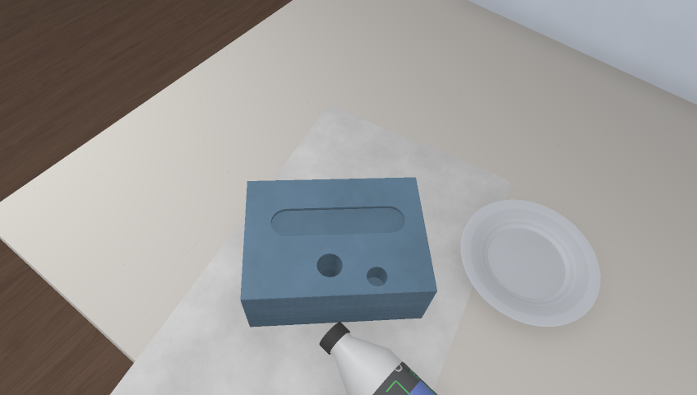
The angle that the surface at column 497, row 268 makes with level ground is 0°.
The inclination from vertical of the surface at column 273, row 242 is 90°.
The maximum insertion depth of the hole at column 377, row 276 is 2.5 centimeters.
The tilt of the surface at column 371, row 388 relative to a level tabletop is 30°.
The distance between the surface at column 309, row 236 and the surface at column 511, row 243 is 25.4 centimeters.
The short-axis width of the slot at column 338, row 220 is 3.2 centimeters.
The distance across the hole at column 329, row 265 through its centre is 2.5 centimeters.
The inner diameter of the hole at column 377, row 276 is 2.0 centimeters.
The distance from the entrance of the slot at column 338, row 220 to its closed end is 0.4 centimeters.
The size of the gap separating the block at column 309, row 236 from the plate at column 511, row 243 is 5.4 centimeters.
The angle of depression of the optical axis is 56°.
